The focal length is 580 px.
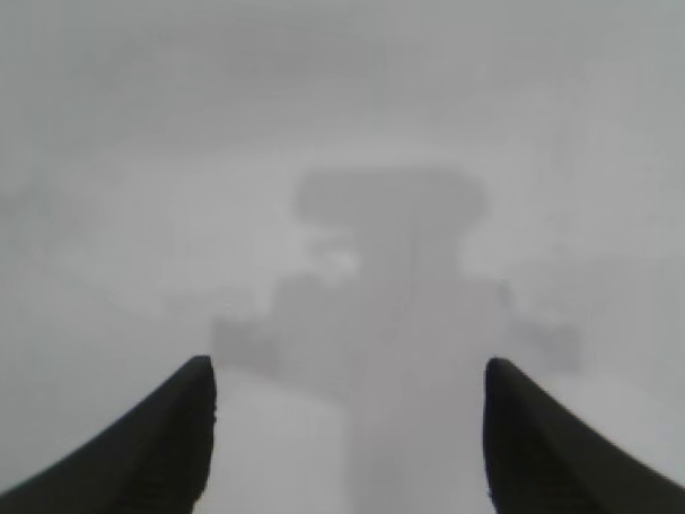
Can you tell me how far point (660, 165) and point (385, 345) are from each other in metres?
0.15

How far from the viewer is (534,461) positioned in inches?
3.72

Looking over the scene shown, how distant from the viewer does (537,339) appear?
27.6cm

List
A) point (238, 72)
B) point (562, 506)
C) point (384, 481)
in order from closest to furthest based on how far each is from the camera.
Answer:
1. point (562, 506)
2. point (238, 72)
3. point (384, 481)

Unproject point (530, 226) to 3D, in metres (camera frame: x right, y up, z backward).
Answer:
(0.086, 0.014, -0.263)

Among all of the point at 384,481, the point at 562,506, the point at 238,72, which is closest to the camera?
the point at 562,506

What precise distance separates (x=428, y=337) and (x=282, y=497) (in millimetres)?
111

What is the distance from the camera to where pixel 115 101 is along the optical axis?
25.0 cm

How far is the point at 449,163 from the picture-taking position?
10.31 inches

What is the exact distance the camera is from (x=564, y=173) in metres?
0.26

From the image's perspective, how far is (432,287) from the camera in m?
0.27

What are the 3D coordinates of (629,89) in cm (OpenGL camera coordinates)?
(12.6, 7.3, -25.3)

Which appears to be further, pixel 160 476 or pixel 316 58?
pixel 316 58

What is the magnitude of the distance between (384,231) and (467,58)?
85mm

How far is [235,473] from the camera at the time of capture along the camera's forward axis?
0.980 feet

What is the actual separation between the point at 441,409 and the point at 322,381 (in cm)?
6.1

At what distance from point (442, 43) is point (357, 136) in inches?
2.16

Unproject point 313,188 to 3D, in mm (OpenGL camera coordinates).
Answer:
(-14, 32, -268)

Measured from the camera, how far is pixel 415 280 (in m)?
0.27

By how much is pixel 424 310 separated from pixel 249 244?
8.8 centimetres

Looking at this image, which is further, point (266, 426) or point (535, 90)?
point (266, 426)

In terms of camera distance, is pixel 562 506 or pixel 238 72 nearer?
pixel 562 506

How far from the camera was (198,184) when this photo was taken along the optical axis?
26.6 cm
